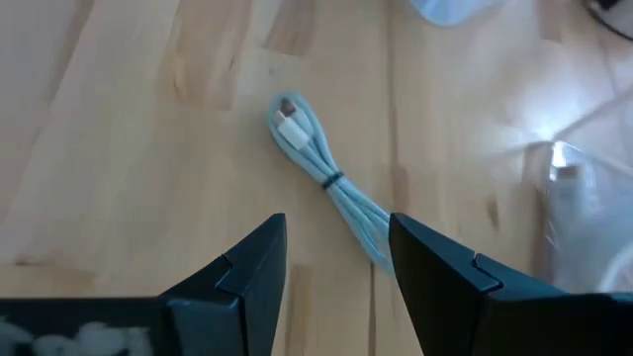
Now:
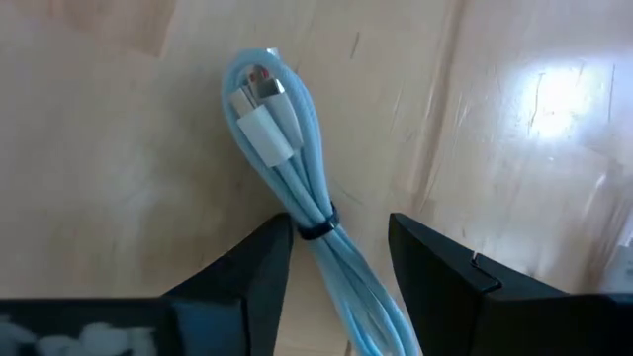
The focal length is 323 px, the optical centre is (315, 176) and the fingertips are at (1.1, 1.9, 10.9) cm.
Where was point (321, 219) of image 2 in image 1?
[332, 173]
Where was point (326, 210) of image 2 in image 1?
[334, 169]
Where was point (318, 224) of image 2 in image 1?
[330, 176]
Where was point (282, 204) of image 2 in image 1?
[307, 172]
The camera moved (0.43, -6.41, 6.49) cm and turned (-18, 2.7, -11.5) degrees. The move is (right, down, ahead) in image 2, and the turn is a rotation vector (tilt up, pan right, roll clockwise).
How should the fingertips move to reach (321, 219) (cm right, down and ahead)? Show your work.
In image 1: (332, 173)
Lens distortion: small
With the camera's turn undone = (332, 173) rotated by (18, -2.7, 11.5) degrees = (328, 71)
Disparity in y = 71 - 219 = -148 px
Pixels from centre = 71 - 176 = -105 px
Depth = (focal length × move down - pixels from centre × move ahead) / disparity = (323 × (-6.41) - (-105) × 6.49) / (-148) = (-2070.43 - (-681.45)) / (-148) = -1388.98 / (-148) = 9.4 cm
Right of the camera = (x - centre x) × depth / focal length = (321 - 315) × 9.4 / 323 = 0.2 cm
Down from the camera = (y - centre y) × depth / focal length = (219 - 176) × 9.4 / 323 = 1.3 cm
Offset = (right, down, depth) - fingertips = (0.2, 1.3, 9.4) - (1.1, 1.9, 10.9) = (-0.9, -0.6, -1.5) cm
Between the fingers? maybe
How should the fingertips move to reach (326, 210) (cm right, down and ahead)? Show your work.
In image 1: (334, 169)
Lens distortion: small
With the camera's turn undone = (334, 169) rotated by (18, -2.7, 11.5) degrees = (331, 67)
Disparity in y = 67 - 210 = -143 px
Pixels from centre = 67 - 176 = -109 px
Depth = (focal length × move down - pixels from centre × move ahead) / disparity = (323 × (-6.41) - (-109) × 6.49) / (-143) = (-2070.43 - (-707.41)) / (-143) = -1363.02 / (-143) = 9.5 cm
Right of the camera = (x - centre x) × depth / focal length = (326 - 315) × 9.5 / 323 = 0.3 cm
Down from the camera = (y - centre y) × depth / focal length = (210 - 176) × 9.5 / 323 = 1.0 cm
Offset = (right, down, depth) - fingertips = (0.3, 1.0, 9.5) - (1.1, 1.9, 10.9) = (-0.8, -0.9, -1.4) cm
Between the fingers? maybe
